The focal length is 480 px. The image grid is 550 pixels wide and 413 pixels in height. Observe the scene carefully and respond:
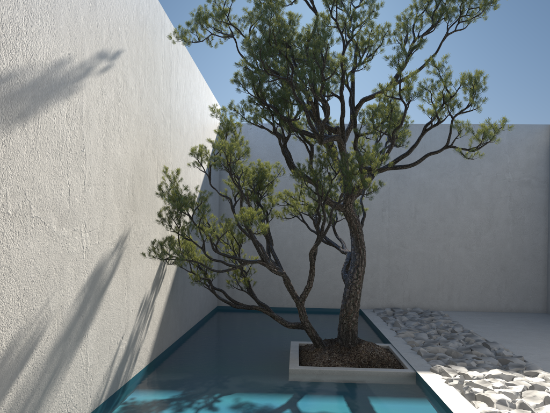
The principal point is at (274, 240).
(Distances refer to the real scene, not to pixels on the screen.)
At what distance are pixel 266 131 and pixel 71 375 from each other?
525 cm

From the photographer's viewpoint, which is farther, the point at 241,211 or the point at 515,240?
the point at 515,240

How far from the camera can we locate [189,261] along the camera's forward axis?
3.37 meters

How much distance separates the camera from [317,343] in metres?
4.17

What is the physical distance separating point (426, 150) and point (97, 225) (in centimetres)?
548

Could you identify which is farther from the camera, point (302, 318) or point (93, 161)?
point (302, 318)

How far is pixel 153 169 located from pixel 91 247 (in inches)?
51.7

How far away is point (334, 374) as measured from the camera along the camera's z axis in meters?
3.80

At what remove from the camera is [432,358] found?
4.12 m

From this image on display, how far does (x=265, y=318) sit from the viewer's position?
6394mm

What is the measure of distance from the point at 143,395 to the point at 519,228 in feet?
19.5

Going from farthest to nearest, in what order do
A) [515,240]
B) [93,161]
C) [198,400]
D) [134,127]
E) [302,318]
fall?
[515,240], [302,318], [134,127], [198,400], [93,161]

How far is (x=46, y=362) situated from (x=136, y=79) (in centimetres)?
211

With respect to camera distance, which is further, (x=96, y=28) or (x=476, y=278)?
(x=476, y=278)

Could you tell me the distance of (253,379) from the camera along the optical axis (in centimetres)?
364

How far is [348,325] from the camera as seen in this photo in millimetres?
4091

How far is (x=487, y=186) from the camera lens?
275 inches

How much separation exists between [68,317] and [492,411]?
251 centimetres

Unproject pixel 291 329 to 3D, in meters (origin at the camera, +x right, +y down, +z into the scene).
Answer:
(0.19, 1.05, 5.63)

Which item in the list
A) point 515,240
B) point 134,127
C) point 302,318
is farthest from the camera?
point 515,240

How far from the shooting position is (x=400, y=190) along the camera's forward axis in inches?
277

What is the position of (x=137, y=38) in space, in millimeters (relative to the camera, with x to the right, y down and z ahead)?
(-1004, -1471, 3464)

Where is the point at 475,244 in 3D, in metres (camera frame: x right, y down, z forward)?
(2.95, 0.06, 6.99)
